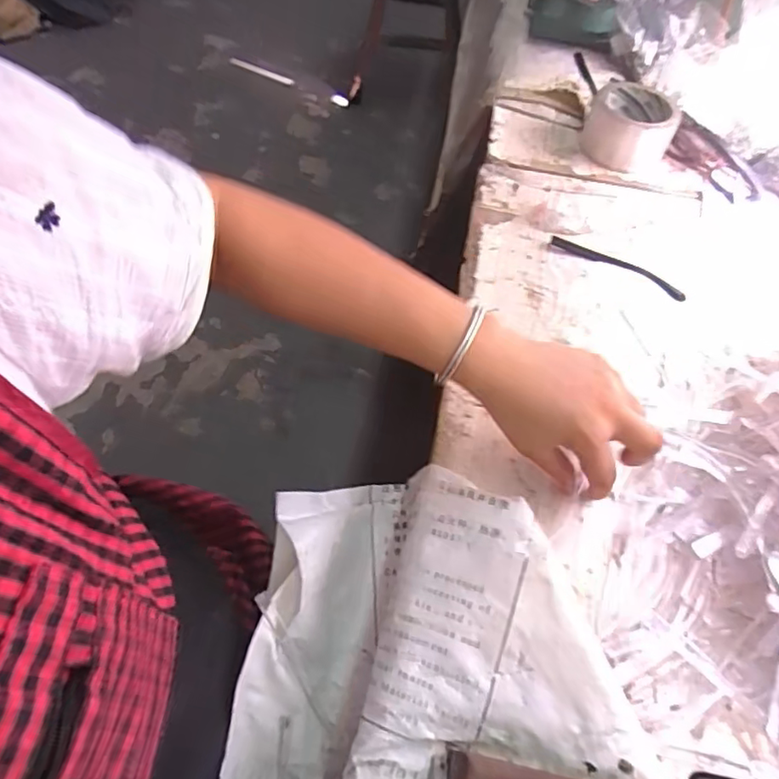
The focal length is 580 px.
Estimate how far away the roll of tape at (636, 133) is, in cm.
72.7
